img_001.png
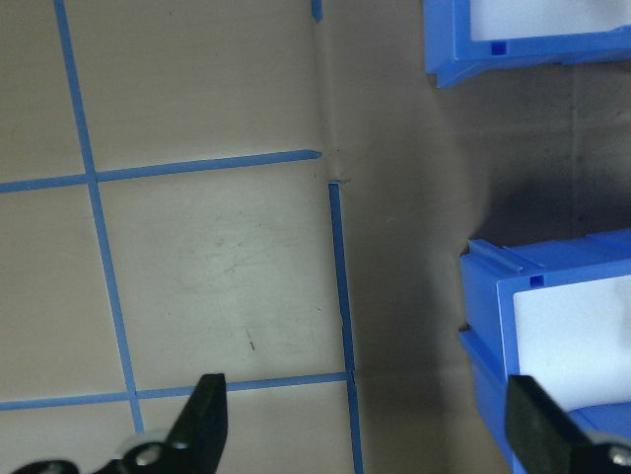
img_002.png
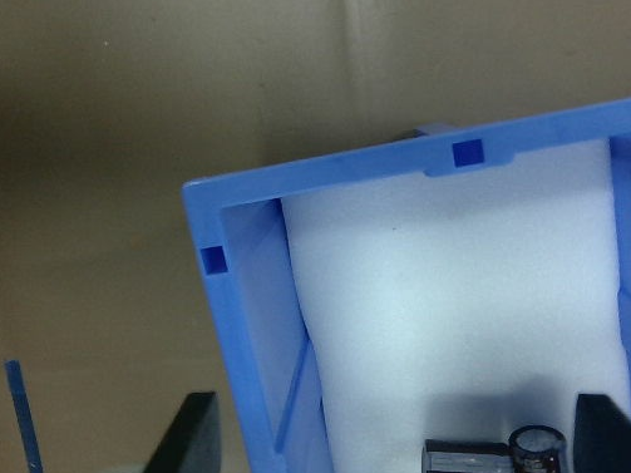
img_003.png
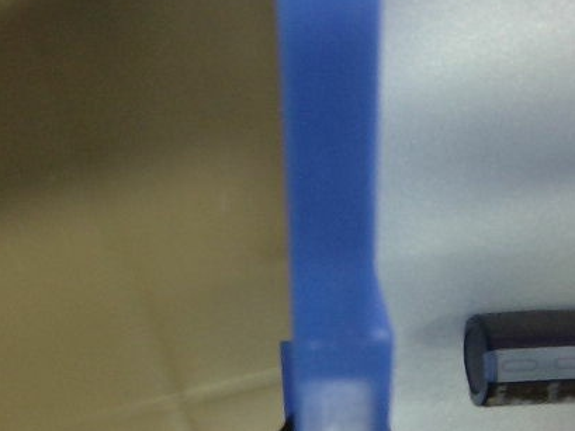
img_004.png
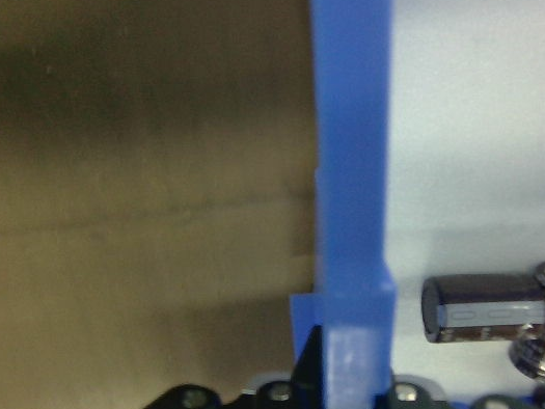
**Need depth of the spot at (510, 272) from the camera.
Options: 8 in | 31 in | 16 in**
8 in

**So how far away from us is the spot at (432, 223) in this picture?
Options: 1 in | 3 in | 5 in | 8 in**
8 in

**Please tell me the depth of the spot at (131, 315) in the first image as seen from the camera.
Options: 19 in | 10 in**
19 in

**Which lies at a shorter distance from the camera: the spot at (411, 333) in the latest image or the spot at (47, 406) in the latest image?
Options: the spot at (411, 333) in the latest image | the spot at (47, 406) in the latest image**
the spot at (411, 333) in the latest image

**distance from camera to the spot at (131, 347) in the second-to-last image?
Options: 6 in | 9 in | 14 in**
14 in

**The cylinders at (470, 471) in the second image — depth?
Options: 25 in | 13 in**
13 in

